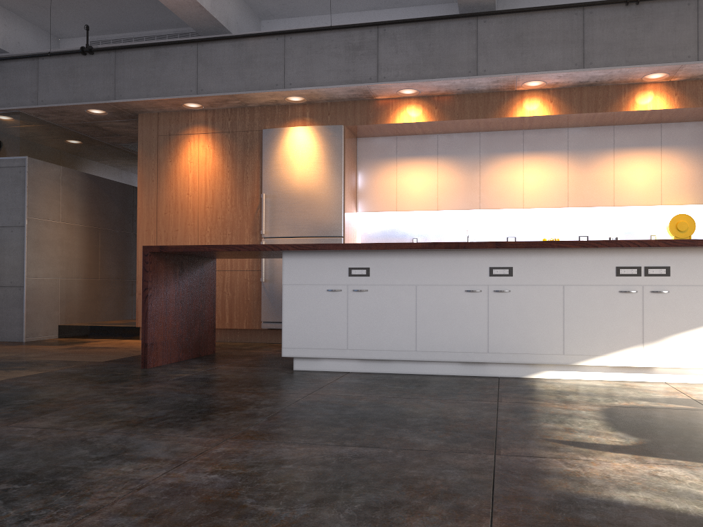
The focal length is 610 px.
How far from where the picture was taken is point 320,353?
4581 millimetres

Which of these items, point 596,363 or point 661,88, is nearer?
point 596,363

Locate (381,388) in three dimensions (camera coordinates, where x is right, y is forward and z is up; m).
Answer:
(0.03, 3.86, -0.71)

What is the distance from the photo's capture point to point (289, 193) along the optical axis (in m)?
6.81

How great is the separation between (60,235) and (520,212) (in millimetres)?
5637

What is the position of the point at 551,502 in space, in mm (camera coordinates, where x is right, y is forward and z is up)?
(519, 1808, -672)

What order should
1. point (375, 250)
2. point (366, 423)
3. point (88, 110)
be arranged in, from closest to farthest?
point (366, 423) → point (375, 250) → point (88, 110)

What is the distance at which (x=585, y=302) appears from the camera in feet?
13.8

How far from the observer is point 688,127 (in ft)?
21.5

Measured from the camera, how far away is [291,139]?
682cm

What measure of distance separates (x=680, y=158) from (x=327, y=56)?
155 inches

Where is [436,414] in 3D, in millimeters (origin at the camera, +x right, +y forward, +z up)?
(300, 3053, -693)

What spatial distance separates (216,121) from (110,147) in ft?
8.73

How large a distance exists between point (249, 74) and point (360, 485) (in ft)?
18.0

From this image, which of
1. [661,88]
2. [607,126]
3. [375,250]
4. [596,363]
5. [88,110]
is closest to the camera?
[596,363]

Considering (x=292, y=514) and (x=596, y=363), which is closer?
(x=292, y=514)

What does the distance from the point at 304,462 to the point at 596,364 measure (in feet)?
8.66

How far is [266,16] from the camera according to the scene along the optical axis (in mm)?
7463

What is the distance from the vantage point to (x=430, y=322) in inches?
174

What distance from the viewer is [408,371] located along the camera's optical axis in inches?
177

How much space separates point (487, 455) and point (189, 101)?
580 centimetres

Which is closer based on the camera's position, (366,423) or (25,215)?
(366,423)

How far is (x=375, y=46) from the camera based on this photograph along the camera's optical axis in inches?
244
